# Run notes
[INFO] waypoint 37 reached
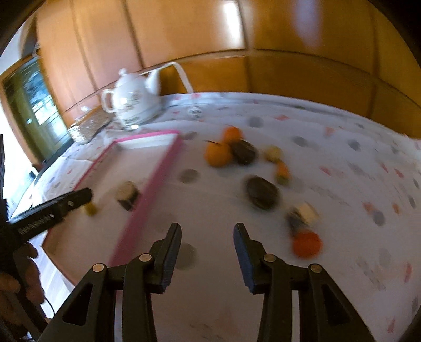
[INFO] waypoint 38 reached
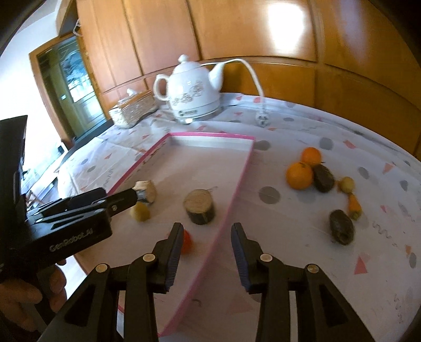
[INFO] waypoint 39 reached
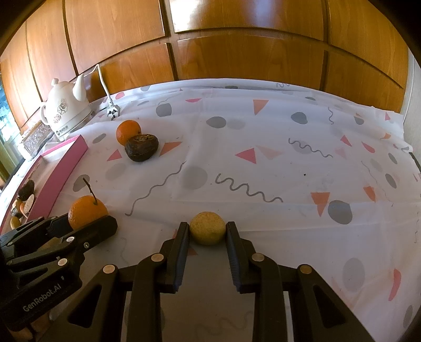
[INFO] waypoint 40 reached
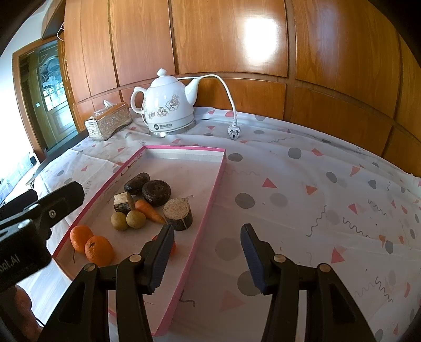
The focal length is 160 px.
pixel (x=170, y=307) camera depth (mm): 112
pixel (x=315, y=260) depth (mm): 155
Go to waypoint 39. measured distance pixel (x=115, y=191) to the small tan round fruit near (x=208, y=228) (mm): 115
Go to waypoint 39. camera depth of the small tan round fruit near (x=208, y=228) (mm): 108
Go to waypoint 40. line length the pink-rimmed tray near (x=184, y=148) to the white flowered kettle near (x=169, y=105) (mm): 159
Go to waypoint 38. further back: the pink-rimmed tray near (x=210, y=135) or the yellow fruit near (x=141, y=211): pink-rimmed tray
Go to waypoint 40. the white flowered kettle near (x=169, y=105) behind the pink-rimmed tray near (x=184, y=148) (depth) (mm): 66
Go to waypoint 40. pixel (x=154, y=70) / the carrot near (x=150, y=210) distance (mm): 576
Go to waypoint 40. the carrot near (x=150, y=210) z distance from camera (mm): 212
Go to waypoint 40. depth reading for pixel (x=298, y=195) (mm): 242
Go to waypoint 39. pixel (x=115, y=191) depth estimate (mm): 159
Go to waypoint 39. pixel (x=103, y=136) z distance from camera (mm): 249
